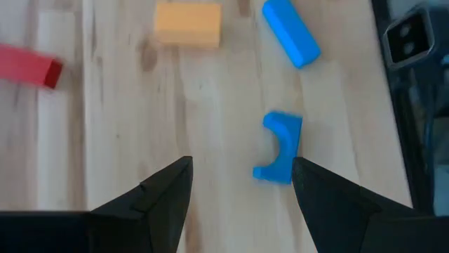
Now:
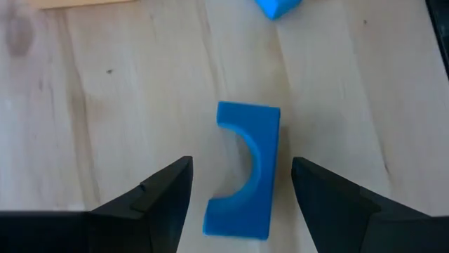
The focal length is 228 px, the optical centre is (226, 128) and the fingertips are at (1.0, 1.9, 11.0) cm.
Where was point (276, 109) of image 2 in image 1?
[300, 118]
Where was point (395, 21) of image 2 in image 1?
[366, 77]
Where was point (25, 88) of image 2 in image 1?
[149, 92]
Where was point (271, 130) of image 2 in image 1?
[296, 130]
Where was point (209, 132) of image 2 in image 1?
[257, 129]
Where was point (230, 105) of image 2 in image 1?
[274, 113]
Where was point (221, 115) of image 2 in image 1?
[267, 119]
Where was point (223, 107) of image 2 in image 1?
[269, 115]
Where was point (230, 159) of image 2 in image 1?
[268, 145]
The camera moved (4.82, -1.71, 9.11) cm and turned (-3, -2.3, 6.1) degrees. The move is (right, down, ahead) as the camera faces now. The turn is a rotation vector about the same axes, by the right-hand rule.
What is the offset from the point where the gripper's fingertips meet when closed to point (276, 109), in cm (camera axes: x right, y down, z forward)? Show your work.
In image 1: (300, 118)
Lens distortion: small
With the camera's turn undone = (300, 118) rotated by (3, 2.3, -6.1) degrees = (308, 97)
Shift in x = 308 - 276 = 32 px
Pixels from centre = 308 - 226 = 82 px
Depth = (focal length · move right - pixels from centre · move ahead) / shift = (228 · 4.82 - 82 · 9.11) / 32 = (1098.96 - 747.02) / 32 = 351.94 / 32 = 11.0 cm
Right of the camera = (x - centre x) · depth / focal length = (276 - 226) · 11.0 / 228 = 2.4 cm
Down from the camera = (y - centre y) · depth / focal length = (109 - 128) · 11.0 / 228 = -0.9 cm
From the fingertips = (right, down, depth) - fingertips = (2.4, -0.9, 11.0) - (1.0, 1.9, 11.0) = (1.4, -2.8, 0.0) cm
If I closed now, would that point be between the fingertips? no
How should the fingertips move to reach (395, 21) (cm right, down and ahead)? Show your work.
In image 1: (366, 77)
Lens distortion: small
With the camera's turn undone = (366, 77) rotated by (3, 2.3, -6.1) degrees = (374, 47)
Shift in y = 47 - 21 = 26 px
Pixels from centre = 47 - 128 = -81 px
Depth = (focal length · move down - pixels from centre · move ahead) / shift = (228 · (-1.71) - (-81) · 9.11) / 26 = (-389.88 - (-737.91)) / 26 = 348.03 / 26 = 13.4 cm
Right of the camera ≈ 10.1 cm
Down from the camera ≈ -6.4 cm
From the fingertips = (right, down, depth) - fingertips = (10.1, -6.4, 13.4) - (1.0, 1.9, 11.0) = (9.1, -8.3, 2.4) cm
If I closed now, would that point be between the fingertips? no
